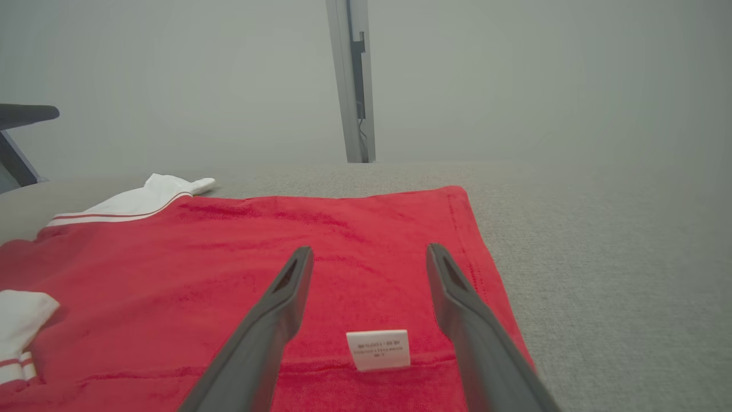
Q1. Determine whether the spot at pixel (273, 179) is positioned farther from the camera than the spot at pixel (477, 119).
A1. No.

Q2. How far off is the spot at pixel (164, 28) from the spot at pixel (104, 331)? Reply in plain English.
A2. Straight-line distance, the spot at pixel (104, 331) to the spot at pixel (164, 28): 64.3cm.

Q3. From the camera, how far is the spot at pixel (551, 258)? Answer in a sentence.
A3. The spot at pixel (551, 258) appears at a camera distance of 19.7cm.

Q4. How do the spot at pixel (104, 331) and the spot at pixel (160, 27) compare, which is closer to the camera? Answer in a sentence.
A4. Looking at the spot at pixel (104, 331) and the spot at pixel (160, 27), what sits nearer the lens is the spot at pixel (104, 331).

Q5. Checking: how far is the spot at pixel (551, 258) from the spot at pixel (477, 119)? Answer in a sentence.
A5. The spot at pixel (551, 258) and the spot at pixel (477, 119) sit about 47.2cm from each other.

